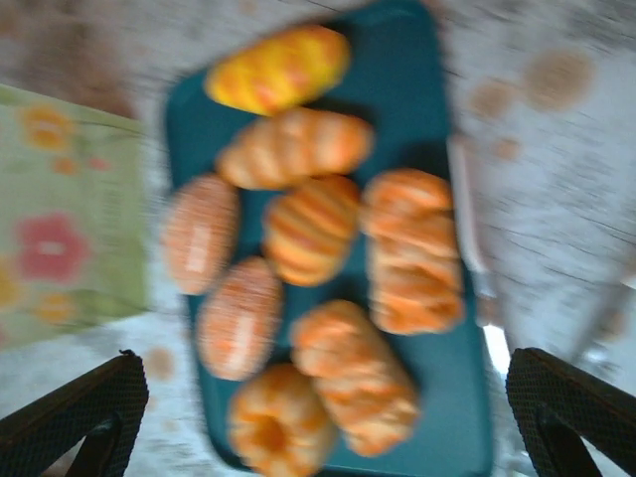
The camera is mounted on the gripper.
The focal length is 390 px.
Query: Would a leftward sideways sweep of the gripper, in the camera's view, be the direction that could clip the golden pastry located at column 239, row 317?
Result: Yes
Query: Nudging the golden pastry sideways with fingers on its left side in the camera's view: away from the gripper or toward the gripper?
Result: Toward the gripper
